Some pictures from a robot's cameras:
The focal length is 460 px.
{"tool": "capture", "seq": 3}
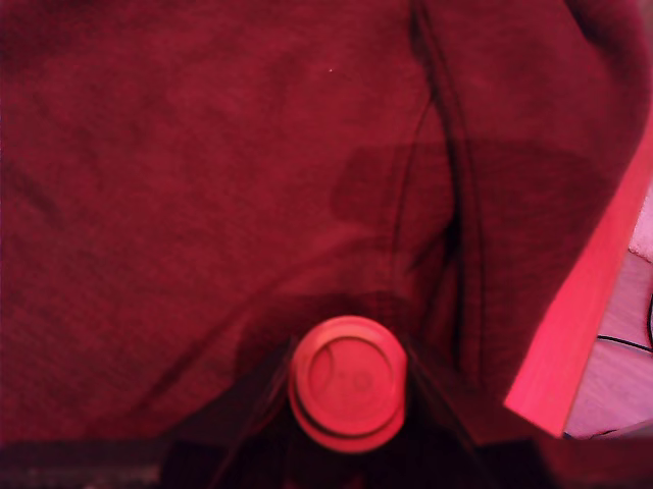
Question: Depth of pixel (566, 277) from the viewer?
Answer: 16 centimetres.

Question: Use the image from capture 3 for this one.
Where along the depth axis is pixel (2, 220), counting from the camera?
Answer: 15 centimetres.

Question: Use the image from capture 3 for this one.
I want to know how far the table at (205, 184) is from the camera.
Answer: 16 centimetres.

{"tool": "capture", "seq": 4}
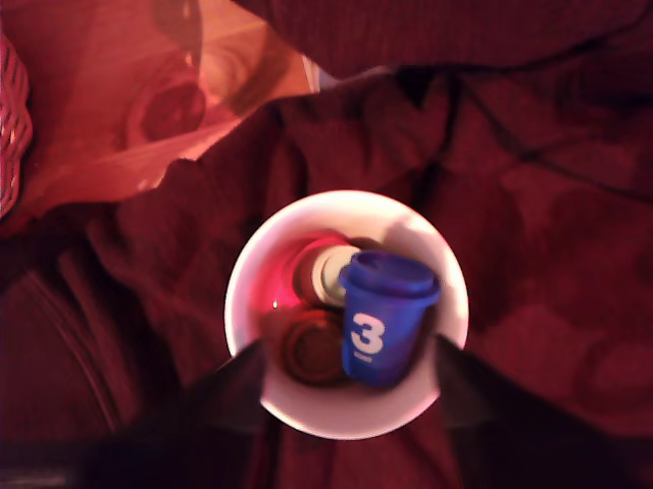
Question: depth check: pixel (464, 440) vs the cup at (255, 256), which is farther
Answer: The cup at (255, 256).

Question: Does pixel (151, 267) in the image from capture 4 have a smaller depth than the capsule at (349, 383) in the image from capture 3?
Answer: No.

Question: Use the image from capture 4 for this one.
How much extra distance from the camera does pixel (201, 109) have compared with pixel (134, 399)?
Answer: 3 centimetres.

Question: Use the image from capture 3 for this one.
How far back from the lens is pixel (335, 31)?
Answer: 21 centimetres.

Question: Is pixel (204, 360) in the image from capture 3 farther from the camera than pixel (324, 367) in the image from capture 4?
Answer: No.

